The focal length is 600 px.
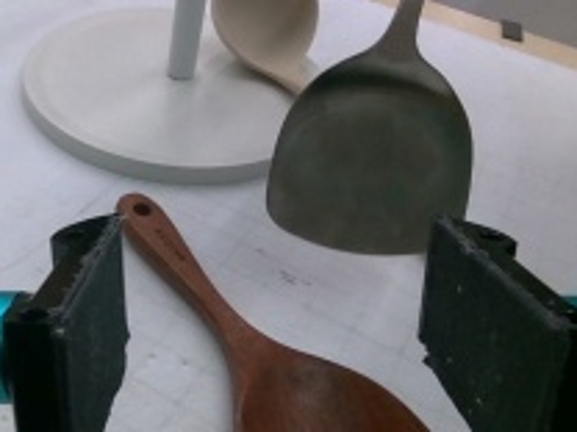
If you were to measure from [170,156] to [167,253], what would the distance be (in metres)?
0.079

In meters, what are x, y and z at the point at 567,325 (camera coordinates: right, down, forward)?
(0.031, 0.013, 0.072)

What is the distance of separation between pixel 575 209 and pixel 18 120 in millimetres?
353

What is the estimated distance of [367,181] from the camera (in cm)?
24.4

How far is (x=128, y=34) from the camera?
433 millimetres

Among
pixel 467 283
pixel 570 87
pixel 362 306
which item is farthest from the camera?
pixel 570 87

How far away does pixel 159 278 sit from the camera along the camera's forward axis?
28.6cm

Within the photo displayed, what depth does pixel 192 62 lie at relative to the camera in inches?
15.67

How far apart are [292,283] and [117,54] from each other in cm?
21.8

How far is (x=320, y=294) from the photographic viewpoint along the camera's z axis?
300mm

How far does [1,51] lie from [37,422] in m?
0.407

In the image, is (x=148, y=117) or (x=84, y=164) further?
(x=148, y=117)

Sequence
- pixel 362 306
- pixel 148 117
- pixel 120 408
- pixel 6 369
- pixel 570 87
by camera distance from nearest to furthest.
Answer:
pixel 6 369
pixel 120 408
pixel 362 306
pixel 148 117
pixel 570 87

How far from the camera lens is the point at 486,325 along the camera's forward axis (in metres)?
0.086

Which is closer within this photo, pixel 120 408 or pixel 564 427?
pixel 564 427

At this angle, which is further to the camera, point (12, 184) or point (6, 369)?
point (12, 184)

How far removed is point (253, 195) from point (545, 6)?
250.0cm

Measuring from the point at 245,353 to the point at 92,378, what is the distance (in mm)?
171

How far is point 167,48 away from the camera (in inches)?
16.87

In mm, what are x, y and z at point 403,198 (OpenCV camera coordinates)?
(44, -7, 245)

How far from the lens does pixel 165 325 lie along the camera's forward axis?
0.874 feet

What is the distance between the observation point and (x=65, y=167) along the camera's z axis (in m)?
0.331

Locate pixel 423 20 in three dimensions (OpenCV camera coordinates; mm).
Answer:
(123, -182, 584)
